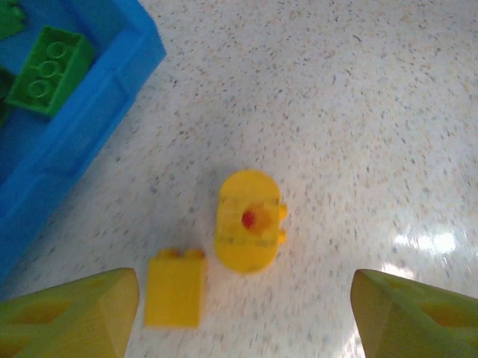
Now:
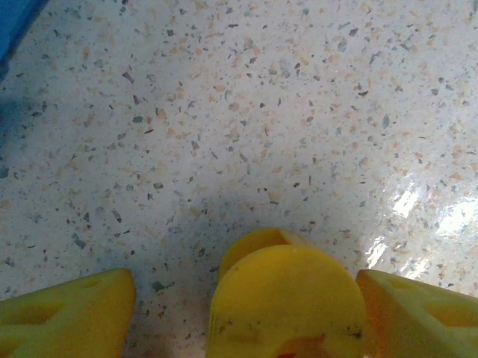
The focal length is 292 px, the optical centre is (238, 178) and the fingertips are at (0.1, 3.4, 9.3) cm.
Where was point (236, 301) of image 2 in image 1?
[228, 190]
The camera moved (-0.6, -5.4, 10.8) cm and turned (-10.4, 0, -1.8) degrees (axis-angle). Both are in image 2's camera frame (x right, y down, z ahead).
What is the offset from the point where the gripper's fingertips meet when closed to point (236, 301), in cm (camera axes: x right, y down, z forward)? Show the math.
Same point in image 1: (228, 190)
Lens distortion: small
With the camera's turn undone = (228, 190) rotated by (10.4, 0, 1.8) degrees = (228, 136)
Shift in y = 136 - 301 = -165 px
Pixels from centre = 136 - 178 = -42 px
Depth = (focal length · move down - pixels from centre · move ahead) / shift = (292 · (-5.4) - (-42) · 10.8) / (-165) = (-1576.8 - (-453.6)) / (-165) = -1123.2 / (-165) = 6.8 cm
Right of the camera = (x - centre x) · depth / focal length = (236 - 238) · 6.8 / 292 = 0.0 cm
Down from the camera = (y - centre y) · depth / focal length = (301 - 178) · 6.8 / 292 = 2.9 cm
Offset = (right, down, depth) - fingertips = (0.0, 2.9, 6.8) - (0.1, 3.4, 9.3) = (-0.1, -0.5, -2.5) cm
Would the fingertips close on that exact spot? maybe
